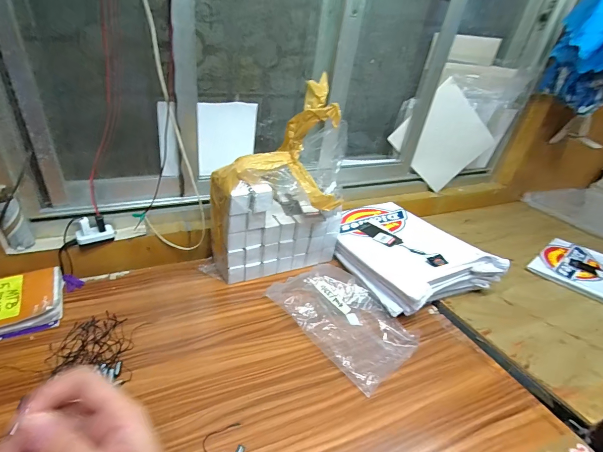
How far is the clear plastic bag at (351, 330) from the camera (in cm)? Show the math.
Edges: (299, 274), (396, 371)
Actual size ≈ 27.0 cm
Size in pixels = √((396 − 299)² + (371 − 274)²) = 137 px
Focal length ≈ 320 px
Depth = focal length × actual size ÷ size in pixels = 320 × 27.0 ÷ 137 = 63.1 cm
